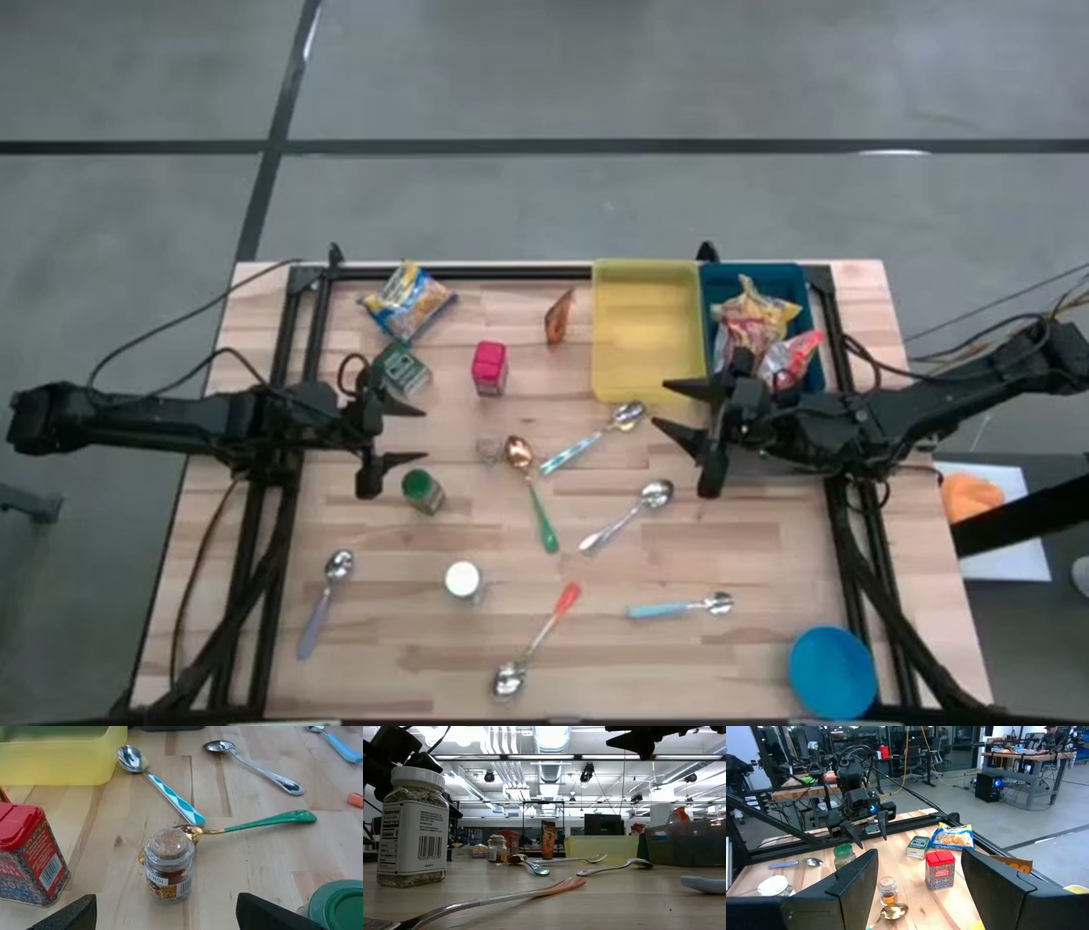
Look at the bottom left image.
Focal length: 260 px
Give me the fingertip distance to the small spice jar at <168, 864>. Tell me briefly.
=> Estimated at 8.9 centimeters.
Looking down from my wrist, is the red tin at <7, 852> off to my left? Return a boolean.
=> true
How much more forward travel do the fingers need to be level with the red tin at <7, 852>? Answer in a sentence.
=> It's 8.0 centimeters.
